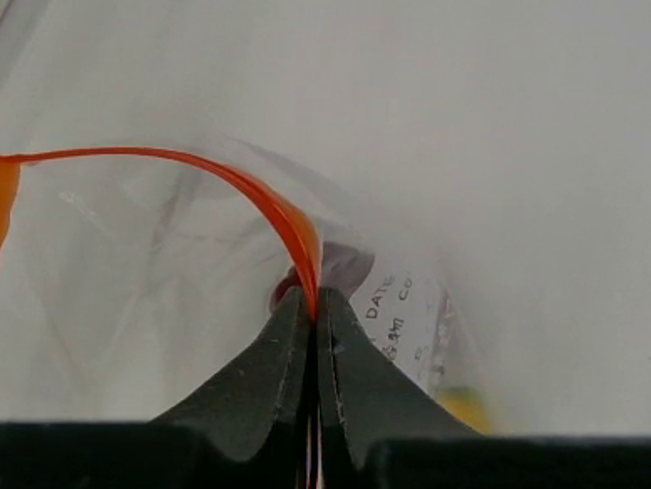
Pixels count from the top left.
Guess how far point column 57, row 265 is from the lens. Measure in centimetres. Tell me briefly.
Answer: Point column 57, row 265 sits 41.1 centimetres from the camera.
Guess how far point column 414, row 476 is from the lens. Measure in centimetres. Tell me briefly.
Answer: Point column 414, row 476 sits 3.3 centimetres from the camera.
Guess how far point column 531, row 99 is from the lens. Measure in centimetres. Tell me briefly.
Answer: Point column 531, row 99 sits 42.8 centimetres from the camera.
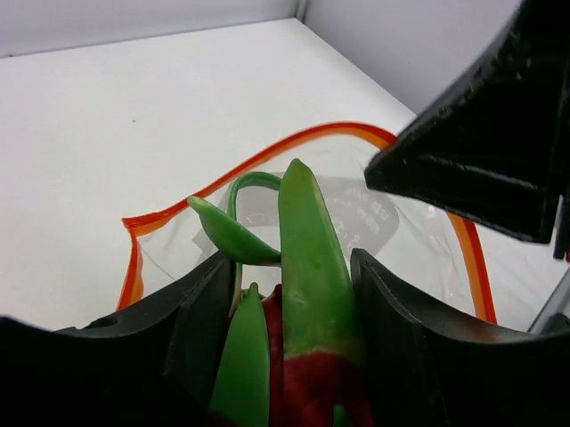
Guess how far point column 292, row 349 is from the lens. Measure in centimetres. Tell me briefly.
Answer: Point column 292, row 349 sits 10.4 centimetres from the camera.
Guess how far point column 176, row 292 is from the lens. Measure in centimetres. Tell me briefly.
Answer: Point column 176, row 292 sits 9.6 centimetres from the camera.
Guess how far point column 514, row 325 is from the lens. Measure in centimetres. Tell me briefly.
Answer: Point column 514, row 325 sits 41.8 centimetres from the camera.
